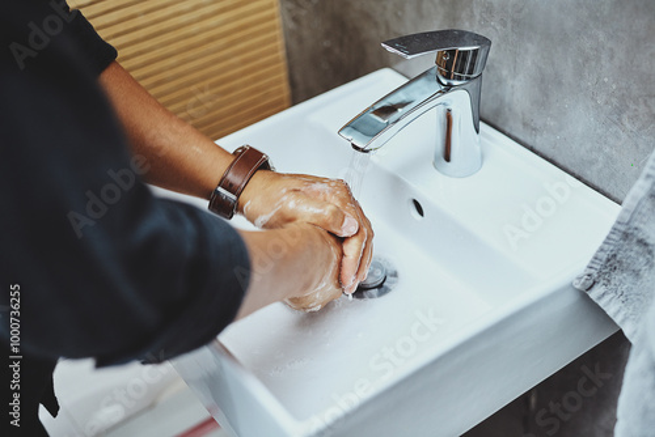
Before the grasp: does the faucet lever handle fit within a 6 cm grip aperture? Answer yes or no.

Yes.

